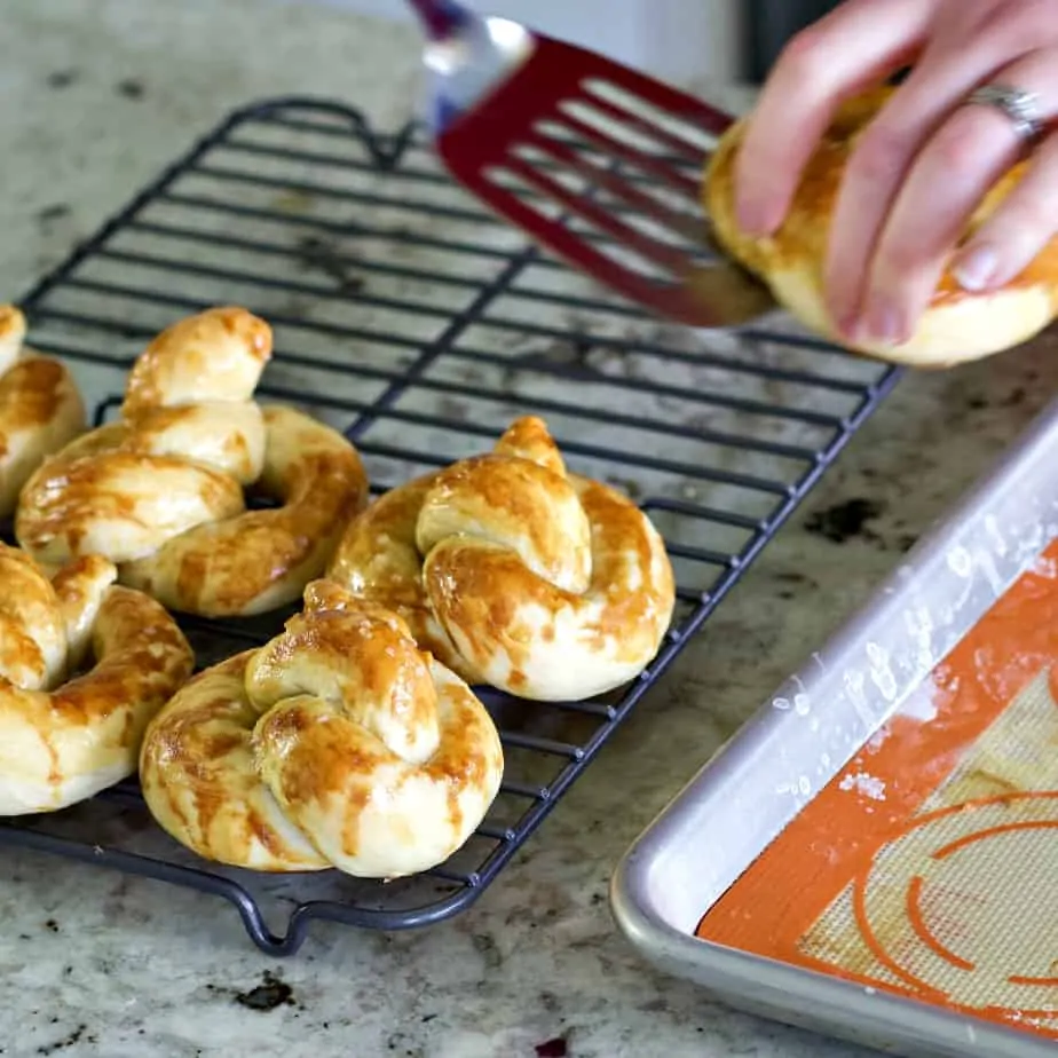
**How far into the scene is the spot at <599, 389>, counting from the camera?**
1010 millimeters from the camera.

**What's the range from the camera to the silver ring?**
Somewhere near 890 millimeters.

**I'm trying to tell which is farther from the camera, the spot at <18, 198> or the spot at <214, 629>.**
My answer is the spot at <18, 198>.

